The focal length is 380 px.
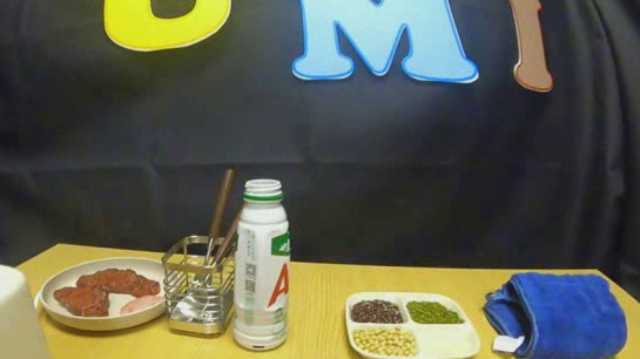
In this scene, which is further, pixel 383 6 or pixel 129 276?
pixel 383 6

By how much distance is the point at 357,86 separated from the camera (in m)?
0.714

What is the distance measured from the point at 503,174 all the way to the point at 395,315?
46.3 centimetres

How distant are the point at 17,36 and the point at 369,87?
797 mm

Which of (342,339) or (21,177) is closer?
(342,339)

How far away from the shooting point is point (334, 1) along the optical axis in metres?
0.695

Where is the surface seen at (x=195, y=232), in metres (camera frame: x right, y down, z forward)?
(-0.245, 0.120, 0.727)

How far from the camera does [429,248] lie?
2.478 ft

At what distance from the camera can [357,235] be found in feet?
2.436

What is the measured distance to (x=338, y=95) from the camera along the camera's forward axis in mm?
715

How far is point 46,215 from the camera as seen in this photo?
0.707m

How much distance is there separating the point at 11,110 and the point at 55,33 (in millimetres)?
238

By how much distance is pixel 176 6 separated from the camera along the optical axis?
0.683 meters

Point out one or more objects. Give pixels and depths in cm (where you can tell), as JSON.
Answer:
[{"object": "green cap", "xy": [263, 190], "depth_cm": 37.6}, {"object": "folded blue cloth", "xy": [557, 317]}]

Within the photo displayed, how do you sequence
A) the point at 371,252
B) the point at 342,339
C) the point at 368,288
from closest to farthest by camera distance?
the point at 342,339 < the point at 368,288 < the point at 371,252

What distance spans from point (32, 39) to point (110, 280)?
2.239ft

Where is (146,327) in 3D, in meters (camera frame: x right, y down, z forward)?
(-0.207, 0.208, 0.402)

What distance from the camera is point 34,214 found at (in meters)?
0.705
